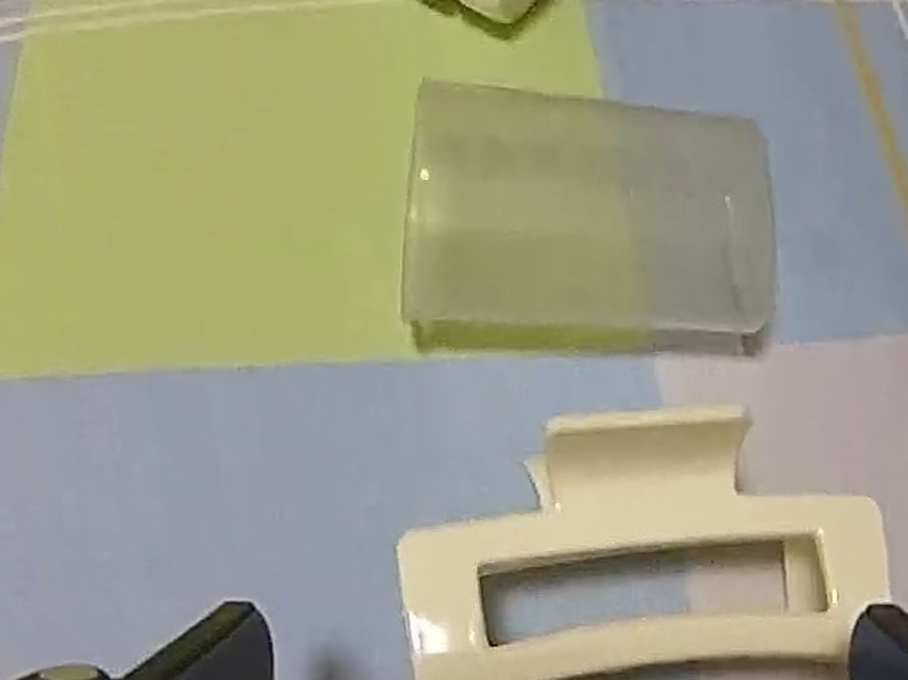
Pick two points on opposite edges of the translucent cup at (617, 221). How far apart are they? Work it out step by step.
Real size ≈ 7.4 cm
Edges: (406, 212), (773, 228)
Size in pixels = √((773 − 406)² + (228 − 212)²) = 367 px
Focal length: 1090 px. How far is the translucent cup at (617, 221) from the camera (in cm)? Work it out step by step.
Distance from the camera = focal length × real size ÷ size in pixels = 1090 × 7.4 ÷ 367 = 22.0 cm
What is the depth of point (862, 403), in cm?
22.3
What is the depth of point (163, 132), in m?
0.234
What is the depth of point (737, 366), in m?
0.224
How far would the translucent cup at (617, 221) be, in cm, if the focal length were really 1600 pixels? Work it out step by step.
Distance from the camera = focal length × real size ÷ size in pixels = 1600 × 7.4 ÷ 367 = 32.3 cm
